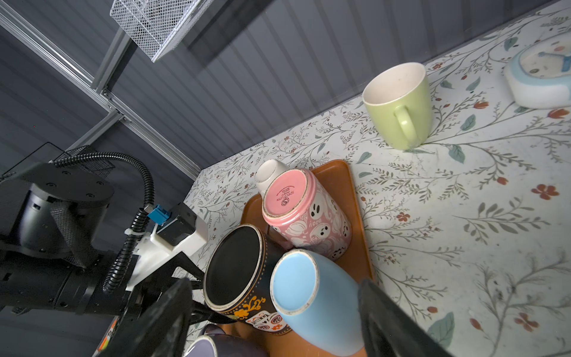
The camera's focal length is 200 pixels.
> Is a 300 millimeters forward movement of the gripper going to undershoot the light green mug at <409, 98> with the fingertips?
no
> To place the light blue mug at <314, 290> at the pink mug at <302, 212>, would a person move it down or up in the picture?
up
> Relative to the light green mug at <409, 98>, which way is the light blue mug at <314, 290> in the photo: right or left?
left
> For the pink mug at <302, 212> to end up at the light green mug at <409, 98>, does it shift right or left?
right
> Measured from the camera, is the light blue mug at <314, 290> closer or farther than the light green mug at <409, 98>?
closer
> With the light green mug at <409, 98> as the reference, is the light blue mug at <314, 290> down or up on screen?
down
